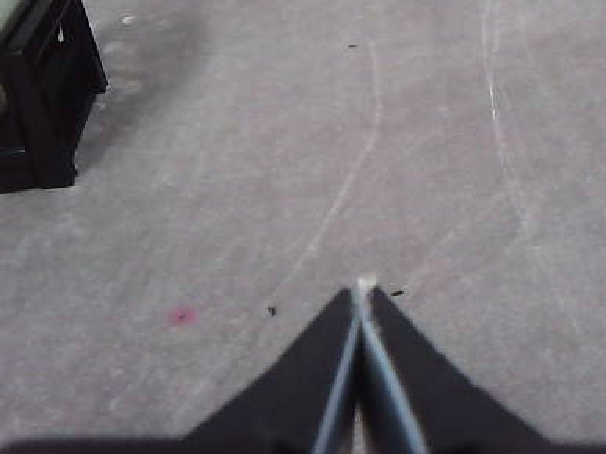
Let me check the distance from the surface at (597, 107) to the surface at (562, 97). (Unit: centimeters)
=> 2.1
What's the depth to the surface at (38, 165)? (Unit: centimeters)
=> 37.8
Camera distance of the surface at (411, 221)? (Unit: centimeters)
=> 33.0
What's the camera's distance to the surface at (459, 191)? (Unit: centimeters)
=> 34.4
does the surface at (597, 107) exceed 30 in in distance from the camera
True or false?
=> false
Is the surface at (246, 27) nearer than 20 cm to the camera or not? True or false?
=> false
